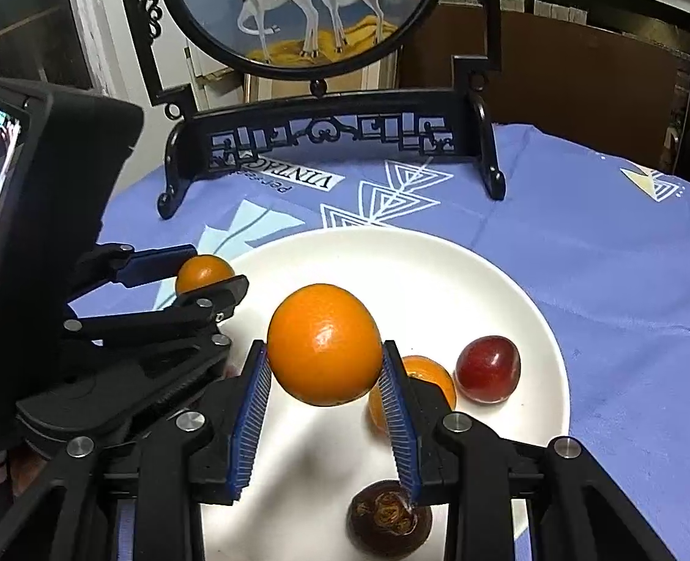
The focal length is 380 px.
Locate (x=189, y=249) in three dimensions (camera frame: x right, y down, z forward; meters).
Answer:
(-0.091, -0.017, 0.207)

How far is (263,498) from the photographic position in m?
0.177

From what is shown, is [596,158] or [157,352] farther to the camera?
[596,158]

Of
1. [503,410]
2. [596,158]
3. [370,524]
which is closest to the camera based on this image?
[370,524]

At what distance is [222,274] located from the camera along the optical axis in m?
0.198

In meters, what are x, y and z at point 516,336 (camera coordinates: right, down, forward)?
(0.107, 0.036, 0.217)

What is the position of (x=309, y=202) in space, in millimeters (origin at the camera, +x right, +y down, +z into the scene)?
(-37, -81, 386)

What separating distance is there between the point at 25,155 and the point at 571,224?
1.307 ft

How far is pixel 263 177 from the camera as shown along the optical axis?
1.435 feet

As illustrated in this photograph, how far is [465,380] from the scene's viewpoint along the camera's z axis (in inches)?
7.63

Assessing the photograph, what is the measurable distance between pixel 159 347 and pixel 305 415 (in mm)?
118

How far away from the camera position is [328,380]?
0.101m

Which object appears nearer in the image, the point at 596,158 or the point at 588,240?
the point at 588,240

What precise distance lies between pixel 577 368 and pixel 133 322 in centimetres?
25.8

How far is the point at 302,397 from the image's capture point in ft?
0.343

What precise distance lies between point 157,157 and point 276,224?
3.706ft

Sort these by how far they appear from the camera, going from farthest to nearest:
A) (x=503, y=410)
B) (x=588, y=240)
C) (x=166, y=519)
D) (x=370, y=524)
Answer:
1. (x=588, y=240)
2. (x=503, y=410)
3. (x=370, y=524)
4. (x=166, y=519)

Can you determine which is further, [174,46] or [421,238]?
[174,46]

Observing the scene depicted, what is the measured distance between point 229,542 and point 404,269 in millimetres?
215

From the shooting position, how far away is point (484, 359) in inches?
7.43

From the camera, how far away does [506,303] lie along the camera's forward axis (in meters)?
0.230

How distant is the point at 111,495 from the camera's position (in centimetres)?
5.9

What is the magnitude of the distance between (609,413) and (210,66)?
1.530 metres
